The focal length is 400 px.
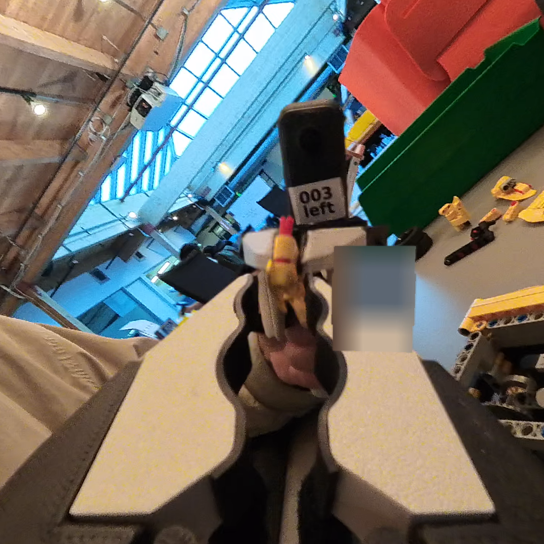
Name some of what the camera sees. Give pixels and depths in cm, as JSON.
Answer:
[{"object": "beam", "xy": [282, 264], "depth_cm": 14.9}, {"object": "green bin", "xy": [468, 144], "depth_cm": 54.1}, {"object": "red box", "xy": [431, 13], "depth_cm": 69.5}]

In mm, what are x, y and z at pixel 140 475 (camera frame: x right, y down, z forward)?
(-22, 36, 66)

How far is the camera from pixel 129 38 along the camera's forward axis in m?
5.082

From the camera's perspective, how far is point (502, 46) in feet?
2.040

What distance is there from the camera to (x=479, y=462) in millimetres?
65

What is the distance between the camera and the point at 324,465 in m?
0.068

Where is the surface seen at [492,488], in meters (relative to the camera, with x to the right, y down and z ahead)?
(0.037, 0.037, 0.061)

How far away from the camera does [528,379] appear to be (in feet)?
0.609

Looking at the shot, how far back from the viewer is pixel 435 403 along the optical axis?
0.079m

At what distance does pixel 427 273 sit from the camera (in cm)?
45.8

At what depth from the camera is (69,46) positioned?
14.004ft
